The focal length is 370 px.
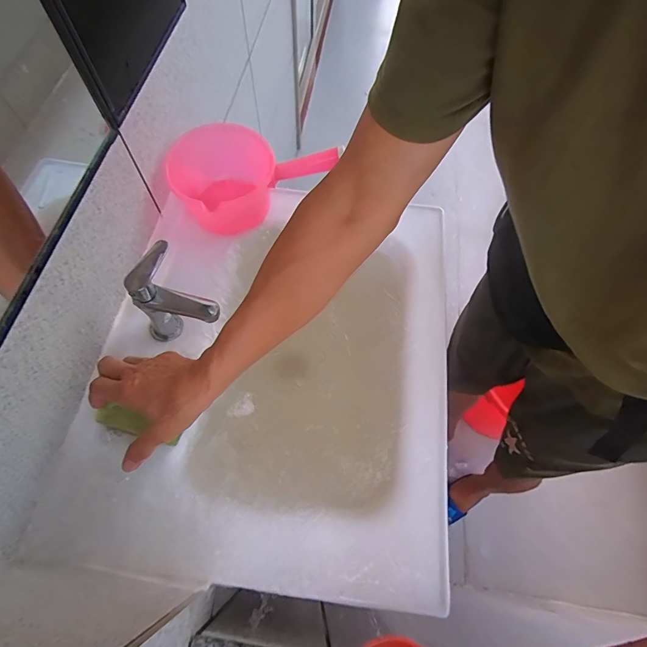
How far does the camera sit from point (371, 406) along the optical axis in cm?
53.9

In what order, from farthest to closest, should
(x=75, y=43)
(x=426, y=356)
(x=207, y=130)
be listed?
(x=207, y=130), (x=426, y=356), (x=75, y=43)

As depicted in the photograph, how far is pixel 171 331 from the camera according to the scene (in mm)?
558

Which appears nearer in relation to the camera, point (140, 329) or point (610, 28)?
point (610, 28)

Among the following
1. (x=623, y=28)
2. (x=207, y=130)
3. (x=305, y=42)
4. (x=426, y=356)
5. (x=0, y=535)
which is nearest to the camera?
(x=623, y=28)

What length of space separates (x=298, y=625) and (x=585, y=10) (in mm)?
618

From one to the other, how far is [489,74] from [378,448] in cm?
42.9

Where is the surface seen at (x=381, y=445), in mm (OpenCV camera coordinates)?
(79, 167, 511)

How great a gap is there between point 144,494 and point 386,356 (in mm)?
376

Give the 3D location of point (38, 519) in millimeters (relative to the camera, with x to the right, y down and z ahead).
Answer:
(-310, 213, 404)

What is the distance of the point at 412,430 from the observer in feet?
1.670

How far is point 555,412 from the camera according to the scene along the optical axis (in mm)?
605

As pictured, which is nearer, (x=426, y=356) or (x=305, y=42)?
(x=426, y=356)

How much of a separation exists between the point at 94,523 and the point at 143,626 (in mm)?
198

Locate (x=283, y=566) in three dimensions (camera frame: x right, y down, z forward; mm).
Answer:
(-46, 282, 432)

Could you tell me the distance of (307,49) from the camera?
194.9 centimetres

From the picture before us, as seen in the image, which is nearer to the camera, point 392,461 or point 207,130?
point 392,461

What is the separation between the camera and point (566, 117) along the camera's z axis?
23.0 centimetres

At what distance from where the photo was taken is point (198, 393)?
0.399 metres

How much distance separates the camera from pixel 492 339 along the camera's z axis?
688 millimetres

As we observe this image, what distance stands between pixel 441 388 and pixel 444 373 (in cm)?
2.3

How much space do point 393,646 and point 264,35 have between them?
132.4 centimetres

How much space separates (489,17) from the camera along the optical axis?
0.211 meters
